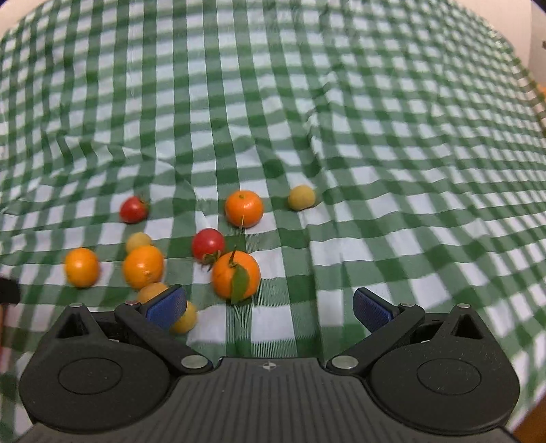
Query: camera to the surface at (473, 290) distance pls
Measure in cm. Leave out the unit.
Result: 16.0
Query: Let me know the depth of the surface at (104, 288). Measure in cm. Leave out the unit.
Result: 19.4
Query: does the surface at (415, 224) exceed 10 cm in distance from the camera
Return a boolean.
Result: True
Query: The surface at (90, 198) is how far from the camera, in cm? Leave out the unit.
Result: 29.3
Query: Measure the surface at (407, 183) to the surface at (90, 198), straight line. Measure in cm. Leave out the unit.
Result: 42.0
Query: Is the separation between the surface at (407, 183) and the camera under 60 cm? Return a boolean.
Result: True
